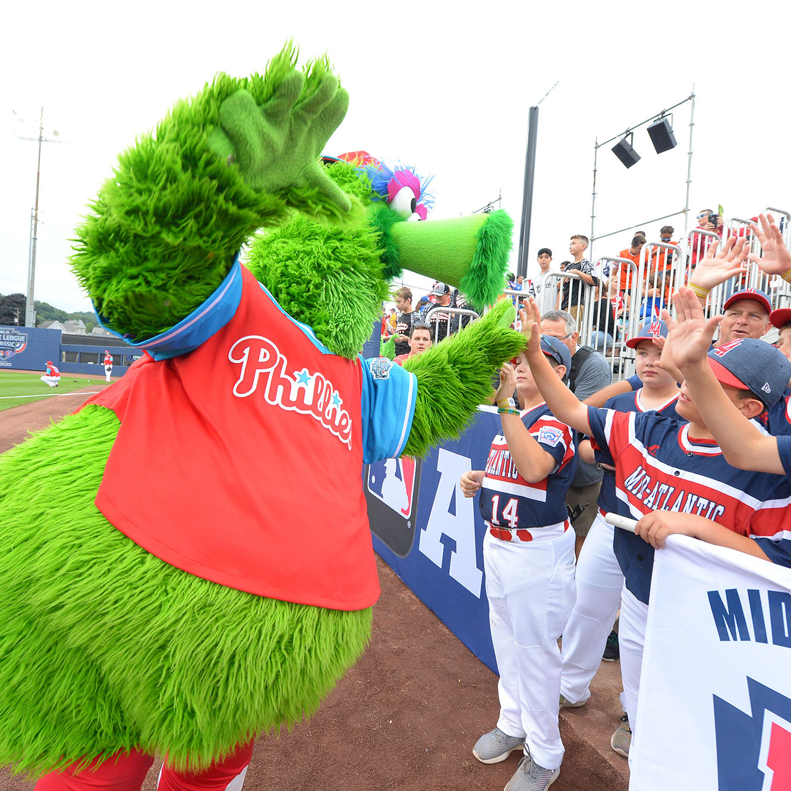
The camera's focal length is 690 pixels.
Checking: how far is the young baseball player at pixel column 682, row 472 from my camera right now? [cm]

~192 cm.

